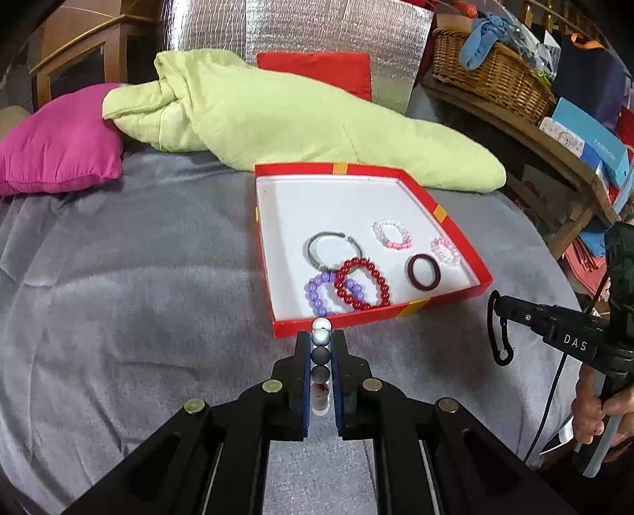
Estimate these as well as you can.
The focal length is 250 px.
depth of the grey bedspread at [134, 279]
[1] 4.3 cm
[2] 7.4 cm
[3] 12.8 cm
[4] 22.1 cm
[4]

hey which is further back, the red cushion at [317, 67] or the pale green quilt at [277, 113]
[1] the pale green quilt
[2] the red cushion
[2]

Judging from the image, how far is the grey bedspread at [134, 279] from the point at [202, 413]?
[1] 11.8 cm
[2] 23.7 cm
[2]

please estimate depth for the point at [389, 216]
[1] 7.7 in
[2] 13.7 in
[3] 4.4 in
[2]

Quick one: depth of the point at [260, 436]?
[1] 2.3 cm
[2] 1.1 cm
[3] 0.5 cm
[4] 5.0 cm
[4]

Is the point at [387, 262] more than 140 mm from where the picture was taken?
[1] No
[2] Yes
[2]

